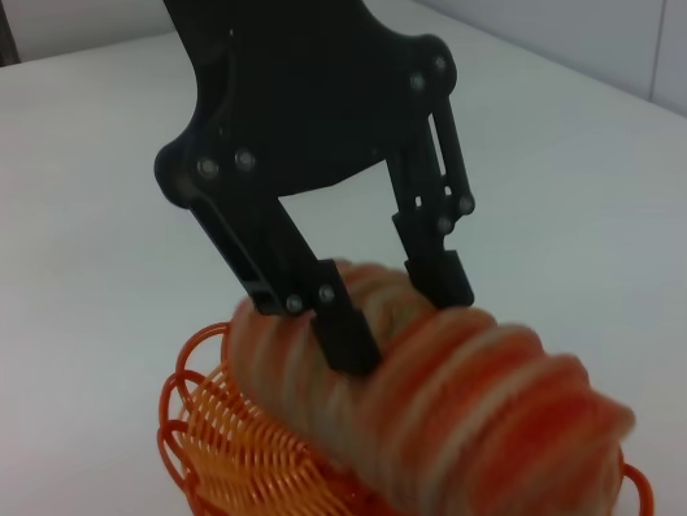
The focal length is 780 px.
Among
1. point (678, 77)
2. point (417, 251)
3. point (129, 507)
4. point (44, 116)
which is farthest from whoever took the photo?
point (44, 116)

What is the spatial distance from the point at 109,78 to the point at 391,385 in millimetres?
622

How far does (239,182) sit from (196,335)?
6.02 inches

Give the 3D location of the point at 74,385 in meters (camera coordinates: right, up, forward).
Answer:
(-0.124, -0.059, 0.367)

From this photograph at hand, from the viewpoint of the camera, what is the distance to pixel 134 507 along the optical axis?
302 millimetres

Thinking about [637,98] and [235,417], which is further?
[637,98]

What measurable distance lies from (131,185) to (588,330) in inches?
12.81

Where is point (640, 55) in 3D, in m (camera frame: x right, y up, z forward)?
(0.221, 0.150, 0.585)

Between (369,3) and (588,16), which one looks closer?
(588,16)

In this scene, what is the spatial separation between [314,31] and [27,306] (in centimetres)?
31.5

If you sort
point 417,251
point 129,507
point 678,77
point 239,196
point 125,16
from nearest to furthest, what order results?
point 239,196, point 417,251, point 129,507, point 678,77, point 125,16

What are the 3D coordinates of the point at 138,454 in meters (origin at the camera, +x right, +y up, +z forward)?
(-0.084, -0.081, 0.326)

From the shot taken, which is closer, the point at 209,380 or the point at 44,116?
the point at 209,380

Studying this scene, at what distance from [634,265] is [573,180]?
0.332 feet

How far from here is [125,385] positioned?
1.195ft

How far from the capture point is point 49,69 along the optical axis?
0.779 meters

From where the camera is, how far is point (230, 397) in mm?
314

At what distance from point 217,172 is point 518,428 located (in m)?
0.092

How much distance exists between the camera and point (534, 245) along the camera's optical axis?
43.4 centimetres

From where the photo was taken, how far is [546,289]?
0.398 meters

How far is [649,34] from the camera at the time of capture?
0.572m

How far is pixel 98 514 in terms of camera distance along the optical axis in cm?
30.1

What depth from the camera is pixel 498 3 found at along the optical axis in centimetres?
73.2
